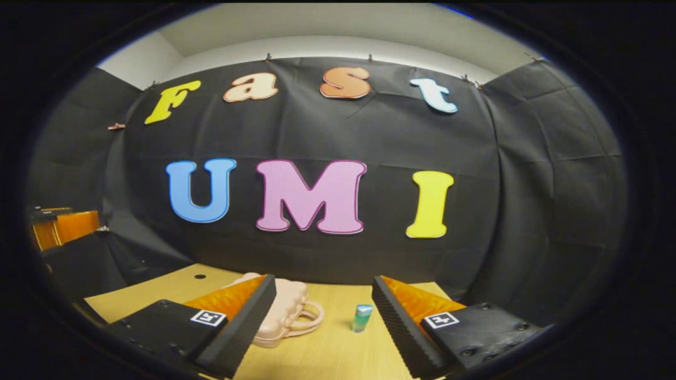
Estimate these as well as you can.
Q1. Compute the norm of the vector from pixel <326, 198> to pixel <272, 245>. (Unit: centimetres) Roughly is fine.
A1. 28 cm

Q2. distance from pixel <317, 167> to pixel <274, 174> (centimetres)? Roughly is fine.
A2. 15 cm

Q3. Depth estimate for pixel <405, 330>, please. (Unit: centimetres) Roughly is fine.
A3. 6 cm

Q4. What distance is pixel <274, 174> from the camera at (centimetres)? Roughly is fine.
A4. 63 cm

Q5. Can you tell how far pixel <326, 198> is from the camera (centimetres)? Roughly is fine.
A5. 63 cm

